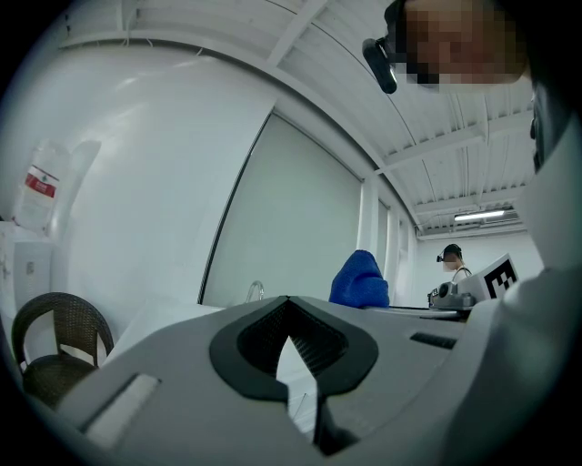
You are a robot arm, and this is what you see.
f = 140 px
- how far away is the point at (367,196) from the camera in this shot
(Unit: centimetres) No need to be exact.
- It's 187 cm away.
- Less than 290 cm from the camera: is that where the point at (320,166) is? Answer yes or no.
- Yes
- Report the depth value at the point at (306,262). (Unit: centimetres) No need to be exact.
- The camera is 122 cm from the point at (306,262).
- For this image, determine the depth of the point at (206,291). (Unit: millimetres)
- 757 mm, roughly.
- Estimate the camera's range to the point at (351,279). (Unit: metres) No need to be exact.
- 0.14 m from the camera.
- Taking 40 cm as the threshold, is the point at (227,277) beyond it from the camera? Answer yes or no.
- Yes
